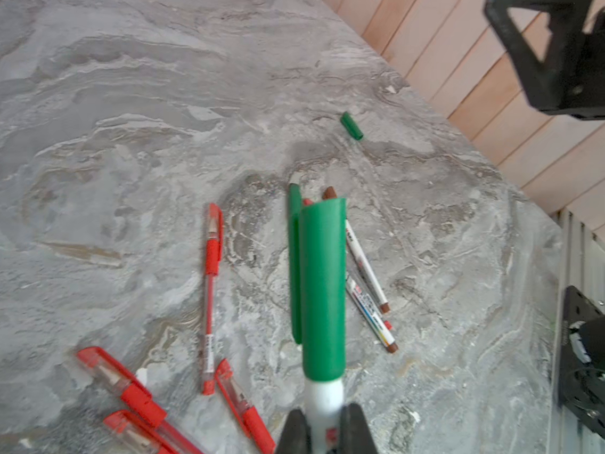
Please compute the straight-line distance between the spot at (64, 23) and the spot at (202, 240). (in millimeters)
~257 mm
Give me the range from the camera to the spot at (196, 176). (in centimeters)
~34.0 cm
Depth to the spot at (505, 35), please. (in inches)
~7.2 in
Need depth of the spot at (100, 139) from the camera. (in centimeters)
~31.8 cm
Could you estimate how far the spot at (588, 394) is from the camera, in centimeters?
~39.9 cm
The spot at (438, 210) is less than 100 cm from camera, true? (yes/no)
yes
